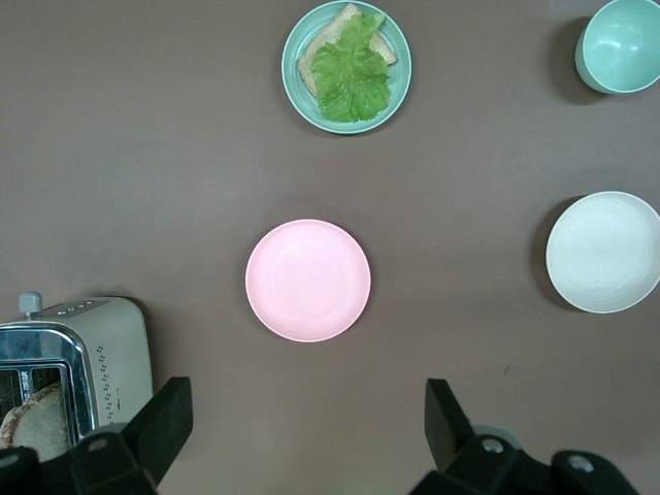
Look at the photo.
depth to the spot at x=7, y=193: 0.642 m
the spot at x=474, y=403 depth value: 0.683 m
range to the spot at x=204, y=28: 0.622 m
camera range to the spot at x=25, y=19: 0.618 m
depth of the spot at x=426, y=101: 0.636 m
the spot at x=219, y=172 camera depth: 0.643 m
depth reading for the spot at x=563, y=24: 0.628 m
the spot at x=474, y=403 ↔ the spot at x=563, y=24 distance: 0.636 m
